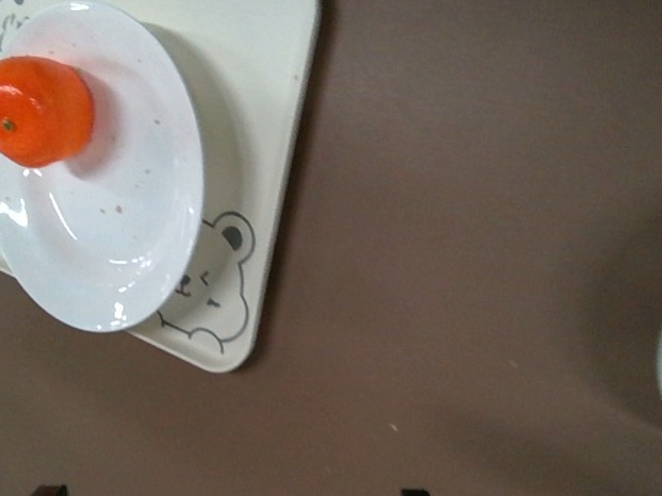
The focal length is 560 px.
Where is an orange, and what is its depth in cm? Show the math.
Location: (35, 113)
Opposite edges: (34, 57), (34, 167)
Size in pixels = 167 - 57 = 110 px
True size: about 7.2 cm
Distance from the camera = focal length * true size / size in pixels = 560 * 7.2 / 110 = 36.7 cm
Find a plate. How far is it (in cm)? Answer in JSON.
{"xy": [96, 229], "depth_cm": 44.0}
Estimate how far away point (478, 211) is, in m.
0.294
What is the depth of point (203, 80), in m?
0.366
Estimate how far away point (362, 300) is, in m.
0.337
